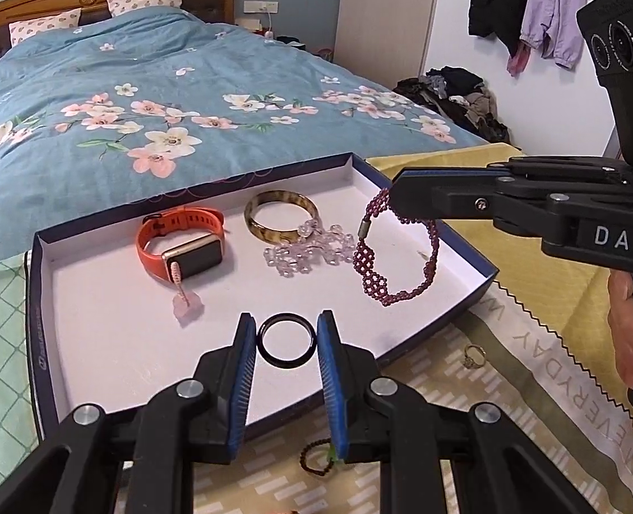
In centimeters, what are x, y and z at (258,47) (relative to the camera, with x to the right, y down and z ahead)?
(-21.7, -83.5, 118.7)

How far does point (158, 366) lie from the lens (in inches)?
7.00

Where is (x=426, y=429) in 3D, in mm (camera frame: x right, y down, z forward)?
(25, 38, 66)

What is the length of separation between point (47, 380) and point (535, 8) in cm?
177.7

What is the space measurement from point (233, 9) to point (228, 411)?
234.9 cm

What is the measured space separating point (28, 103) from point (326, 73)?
895mm

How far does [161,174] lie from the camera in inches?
16.74

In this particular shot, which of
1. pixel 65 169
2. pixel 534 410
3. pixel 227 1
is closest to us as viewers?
pixel 534 410

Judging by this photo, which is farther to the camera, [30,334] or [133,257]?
[133,257]

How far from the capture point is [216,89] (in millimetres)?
815

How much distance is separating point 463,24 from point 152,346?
2015mm

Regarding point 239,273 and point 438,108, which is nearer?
point 239,273

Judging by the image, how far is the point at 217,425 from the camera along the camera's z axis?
0.072 m

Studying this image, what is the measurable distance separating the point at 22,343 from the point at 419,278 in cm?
29.4

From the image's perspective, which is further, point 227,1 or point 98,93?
point 227,1

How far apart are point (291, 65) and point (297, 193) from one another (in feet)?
2.986

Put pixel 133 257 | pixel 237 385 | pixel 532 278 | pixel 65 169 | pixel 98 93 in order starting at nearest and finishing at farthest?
pixel 237 385, pixel 133 257, pixel 532 278, pixel 65 169, pixel 98 93

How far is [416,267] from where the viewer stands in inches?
10.70

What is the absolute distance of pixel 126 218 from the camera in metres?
0.235

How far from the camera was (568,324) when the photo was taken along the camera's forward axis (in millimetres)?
239

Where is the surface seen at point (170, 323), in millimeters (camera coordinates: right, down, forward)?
(-90, 43, 200)

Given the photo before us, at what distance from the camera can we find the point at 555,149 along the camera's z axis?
129.5cm

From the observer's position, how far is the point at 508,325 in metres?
0.237
